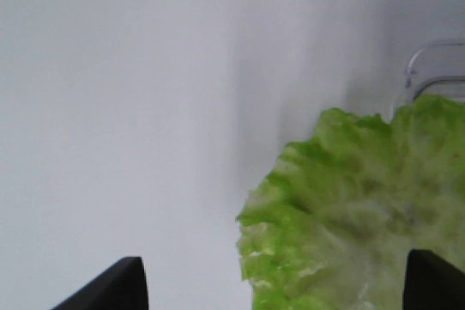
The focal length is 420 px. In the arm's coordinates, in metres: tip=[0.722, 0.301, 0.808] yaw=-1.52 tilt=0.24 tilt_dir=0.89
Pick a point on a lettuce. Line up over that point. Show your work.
Lettuce: at (372, 190)
Spot straight below the gripper: (277, 270)
Offset right in the image: about 0.027 m
Offset up in the image: about 0.025 m
Image right, in the arm's axes = (cos(yaw), sin(yaw)) = (cos(-1.52), sin(-1.52)) = (0.051, -0.999)
Image up, in the arm's axes = (-sin(yaw), cos(yaw)) = (0.999, 0.051)
Move = offset right * image right + offset up * image up = 0.027 * (0.051, -0.999) + 0.025 * (0.999, 0.051) = (0.026, -0.026) m
Target = tip + move = (0.722, 0.301) + (0.026, -0.026) = (0.748, 0.275) m
Length of the move = sqrt(0.026^2 + (-0.026)^2) = 0.037 m
Lined up to begin with (within 0.02 m)? 0.037 >= 0.02, so no
